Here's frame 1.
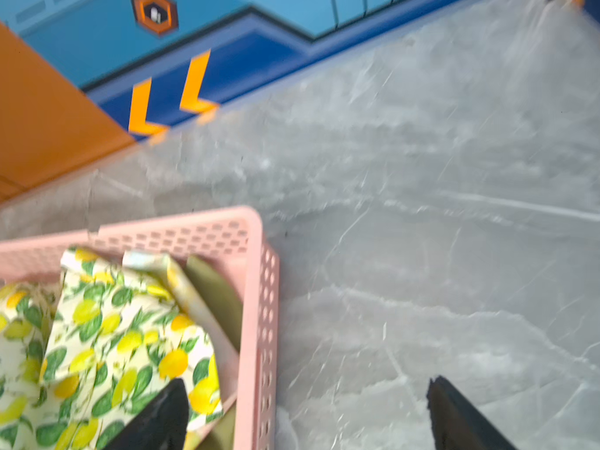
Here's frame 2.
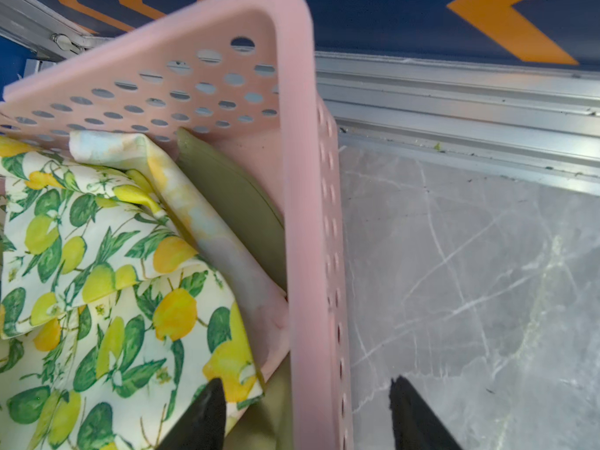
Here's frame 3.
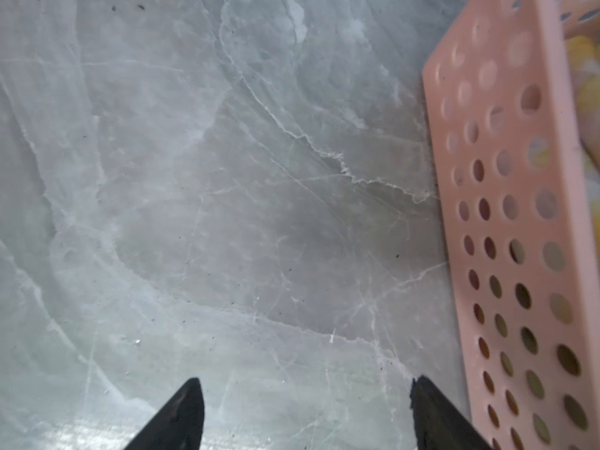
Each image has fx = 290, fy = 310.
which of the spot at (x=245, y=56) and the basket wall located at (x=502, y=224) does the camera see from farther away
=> the spot at (x=245, y=56)
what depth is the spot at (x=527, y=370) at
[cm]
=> ~10.3 cm
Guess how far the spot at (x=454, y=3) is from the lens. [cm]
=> ~15.7 cm
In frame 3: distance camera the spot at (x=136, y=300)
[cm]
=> ~15.2 cm
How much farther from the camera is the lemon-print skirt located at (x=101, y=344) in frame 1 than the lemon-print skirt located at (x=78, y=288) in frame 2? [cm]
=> 9.4 cm
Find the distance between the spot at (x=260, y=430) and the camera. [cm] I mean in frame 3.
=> ~15.3 cm
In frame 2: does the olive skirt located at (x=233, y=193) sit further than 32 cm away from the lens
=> no
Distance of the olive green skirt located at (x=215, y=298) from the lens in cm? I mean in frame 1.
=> ~28.4 cm
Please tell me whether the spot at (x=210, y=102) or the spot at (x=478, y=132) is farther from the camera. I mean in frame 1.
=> the spot at (x=210, y=102)
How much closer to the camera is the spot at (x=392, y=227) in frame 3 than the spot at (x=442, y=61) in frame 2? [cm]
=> 2.5 cm
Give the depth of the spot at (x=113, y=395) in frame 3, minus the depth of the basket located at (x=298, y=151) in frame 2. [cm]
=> 7.0 cm
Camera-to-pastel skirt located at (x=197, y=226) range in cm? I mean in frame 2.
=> ~15.3 cm
